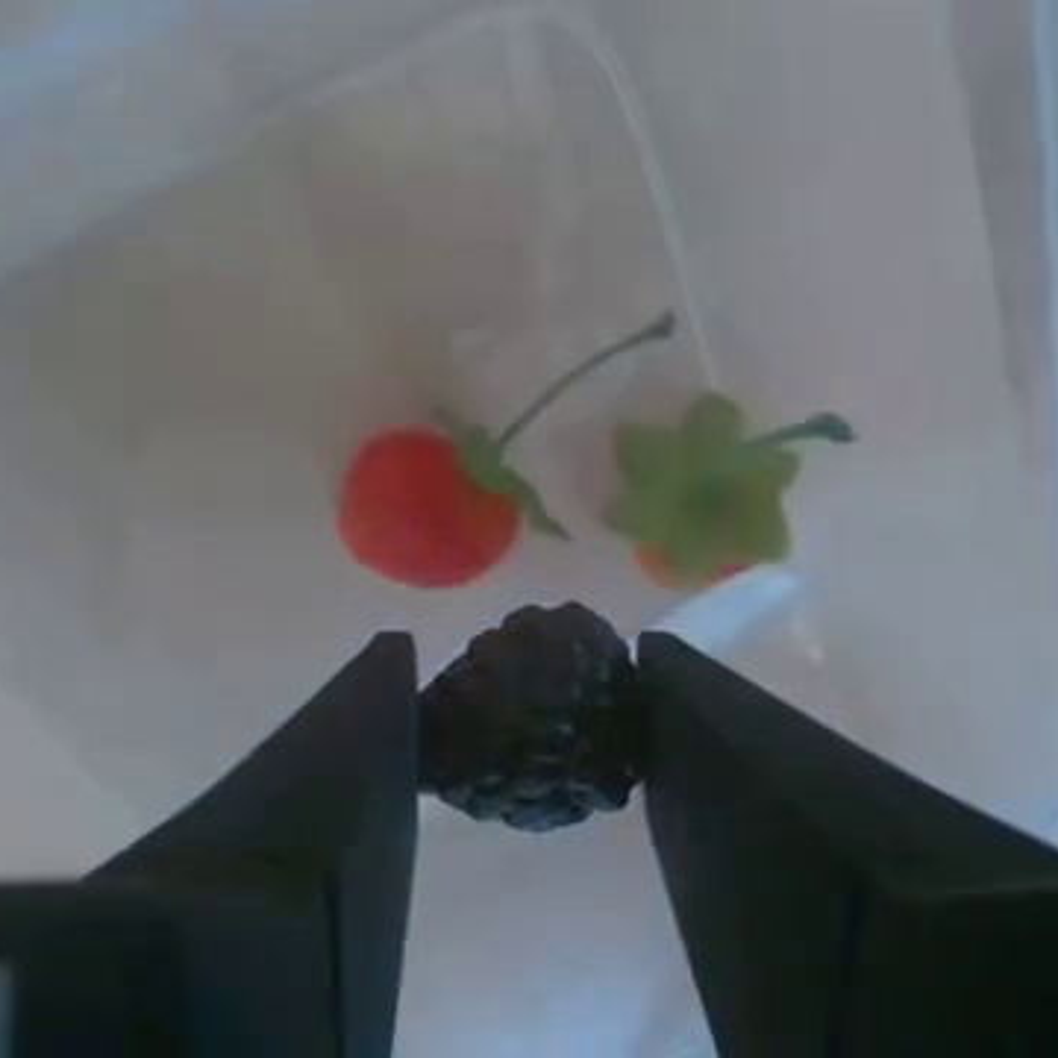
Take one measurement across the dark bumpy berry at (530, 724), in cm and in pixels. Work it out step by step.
Real span ≈ 2.4 cm
Endpoints: (526, 608), (535, 831)
Span in the image = √((535 − 526)² + (831 − 608)²) = 223 px
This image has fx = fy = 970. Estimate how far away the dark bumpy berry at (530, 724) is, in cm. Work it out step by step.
Depth = focal length × real span ÷ span in the image = 970 × 2.4 ÷ 223 = 10.4 cm
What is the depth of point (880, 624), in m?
0.180
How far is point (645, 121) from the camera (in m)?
0.124
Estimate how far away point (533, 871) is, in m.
0.188
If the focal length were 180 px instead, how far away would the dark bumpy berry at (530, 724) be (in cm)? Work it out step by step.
Depth = focal length × real span ÷ span in the image = 180 × 2.4 ÷ 223 = 1.9 cm
